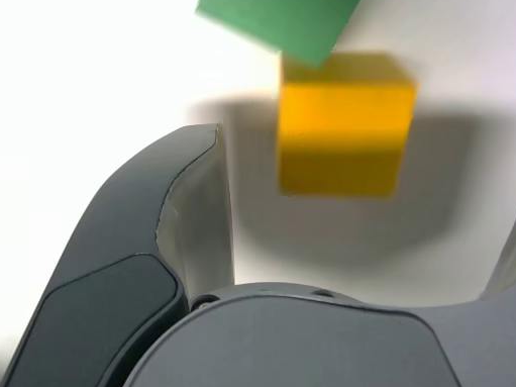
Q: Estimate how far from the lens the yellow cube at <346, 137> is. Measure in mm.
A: Around 124 mm.
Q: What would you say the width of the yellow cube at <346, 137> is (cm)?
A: Close to 4.0 cm.
